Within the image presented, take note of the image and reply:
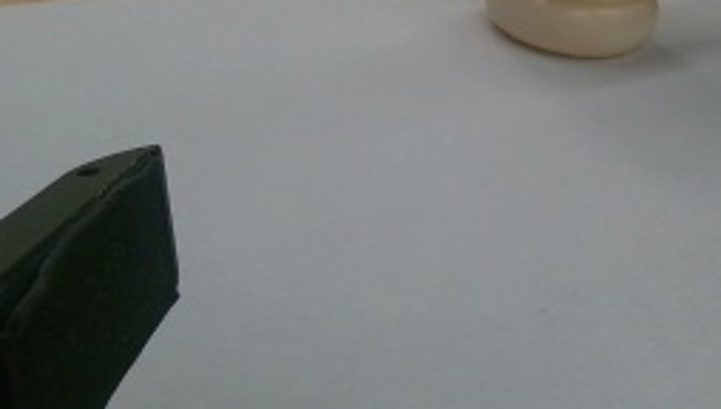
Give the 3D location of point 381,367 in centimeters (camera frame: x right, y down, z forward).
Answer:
(0.7, 4.6, 18.0)

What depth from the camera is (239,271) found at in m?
0.208

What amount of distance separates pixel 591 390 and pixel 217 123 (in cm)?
18.6

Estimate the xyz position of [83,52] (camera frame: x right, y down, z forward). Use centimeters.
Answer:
(-14.1, -7.8, 32.1)

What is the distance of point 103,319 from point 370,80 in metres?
0.250

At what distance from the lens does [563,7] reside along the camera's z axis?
12.58 inches

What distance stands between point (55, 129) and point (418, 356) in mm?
184

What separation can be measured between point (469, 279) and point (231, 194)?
9.5 centimetres

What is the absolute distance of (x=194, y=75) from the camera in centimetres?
30.8

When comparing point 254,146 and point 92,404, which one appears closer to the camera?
point 92,404

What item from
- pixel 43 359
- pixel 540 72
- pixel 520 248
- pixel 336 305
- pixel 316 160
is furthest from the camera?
pixel 540 72

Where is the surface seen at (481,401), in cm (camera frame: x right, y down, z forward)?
(3.4, 5.4, 17.2)

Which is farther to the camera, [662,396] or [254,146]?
[254,146]

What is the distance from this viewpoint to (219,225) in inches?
8.85

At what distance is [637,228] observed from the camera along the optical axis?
22.9 cm

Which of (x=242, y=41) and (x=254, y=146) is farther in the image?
(x=242, y=41)

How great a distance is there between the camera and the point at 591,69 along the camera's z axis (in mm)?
333

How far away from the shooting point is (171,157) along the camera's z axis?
0.835ft

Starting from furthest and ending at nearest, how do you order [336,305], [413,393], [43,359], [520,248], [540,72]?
1. [540,72]
2. [520,248]
3. [336,305]
4. [413,393]
5. [43,359]

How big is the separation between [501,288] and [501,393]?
0.132 ft

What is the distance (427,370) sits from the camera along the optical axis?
18.0cm

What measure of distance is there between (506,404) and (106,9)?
0.317 m

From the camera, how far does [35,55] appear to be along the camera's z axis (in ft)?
1.040
